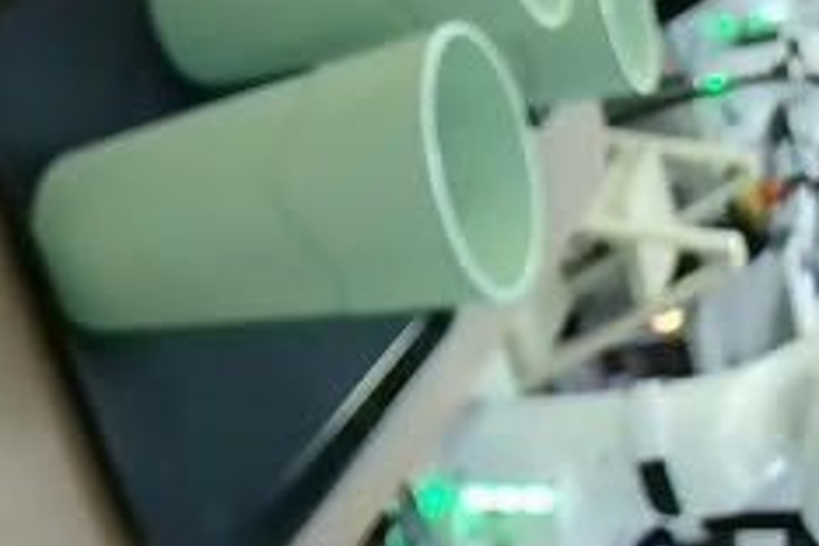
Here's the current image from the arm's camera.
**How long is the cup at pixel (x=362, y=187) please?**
about 17.1 cm

